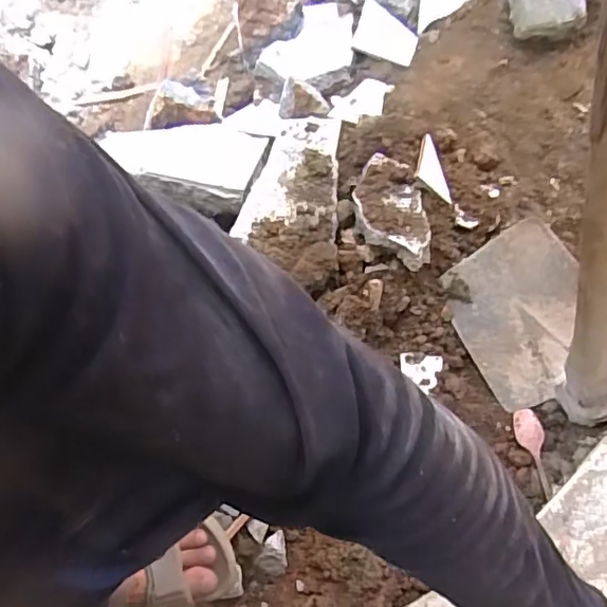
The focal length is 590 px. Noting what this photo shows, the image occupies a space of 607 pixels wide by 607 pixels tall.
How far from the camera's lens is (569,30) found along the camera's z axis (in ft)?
3.04

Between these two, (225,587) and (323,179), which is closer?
(225,587)

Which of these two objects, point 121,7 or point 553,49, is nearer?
point 553,49

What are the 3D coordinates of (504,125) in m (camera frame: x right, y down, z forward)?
(0.280, -0.240, 0.873)

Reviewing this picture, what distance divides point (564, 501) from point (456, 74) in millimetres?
631

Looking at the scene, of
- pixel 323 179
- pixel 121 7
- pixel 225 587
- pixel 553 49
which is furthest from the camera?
pixel 121 7

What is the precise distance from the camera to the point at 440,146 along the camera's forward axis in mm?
864

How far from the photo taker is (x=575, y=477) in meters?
0.60

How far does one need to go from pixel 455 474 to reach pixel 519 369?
51.2 cm

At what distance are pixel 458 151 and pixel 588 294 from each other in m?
0.41

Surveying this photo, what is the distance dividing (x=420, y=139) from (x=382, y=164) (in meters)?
0.08

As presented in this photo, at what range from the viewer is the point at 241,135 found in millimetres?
895

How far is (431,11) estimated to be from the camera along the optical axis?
0.96m

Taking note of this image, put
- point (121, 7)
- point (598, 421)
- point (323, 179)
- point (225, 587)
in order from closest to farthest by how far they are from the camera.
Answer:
point (225, 587) → point (598, 421) → point (323, 179) → point (121, 7)

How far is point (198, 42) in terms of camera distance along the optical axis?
3.417 ft

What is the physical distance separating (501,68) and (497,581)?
0.83 meters

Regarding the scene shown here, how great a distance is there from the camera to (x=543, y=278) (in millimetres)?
754

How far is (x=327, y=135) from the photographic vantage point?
862mm

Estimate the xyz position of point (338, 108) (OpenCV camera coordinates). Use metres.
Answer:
(0.051, -0.272, 0.905)

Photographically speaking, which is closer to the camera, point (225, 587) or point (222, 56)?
point (225, 587)

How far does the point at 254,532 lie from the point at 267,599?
8.5 centimetres

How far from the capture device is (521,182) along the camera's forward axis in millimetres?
864

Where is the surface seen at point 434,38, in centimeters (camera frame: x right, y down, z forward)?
(19.4, -38.4, 95.5)
